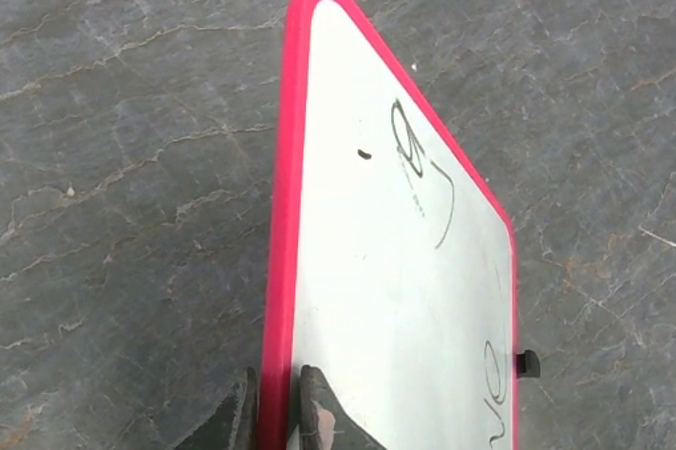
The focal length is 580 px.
Fingertips to the whiteboard seen at (391,262): how far? Give it in centimetres. Leave out the unit. 7.2
